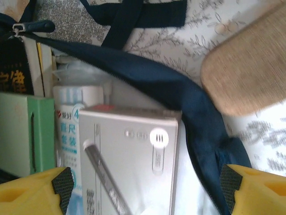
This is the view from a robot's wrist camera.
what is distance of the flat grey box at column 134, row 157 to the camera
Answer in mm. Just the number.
137
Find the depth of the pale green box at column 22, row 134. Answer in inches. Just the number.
6.6
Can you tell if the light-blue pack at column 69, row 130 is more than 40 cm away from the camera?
no
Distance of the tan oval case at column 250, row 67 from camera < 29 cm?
yes
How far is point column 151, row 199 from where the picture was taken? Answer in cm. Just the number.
14.0
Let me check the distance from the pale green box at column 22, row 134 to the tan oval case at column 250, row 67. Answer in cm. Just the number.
20.8
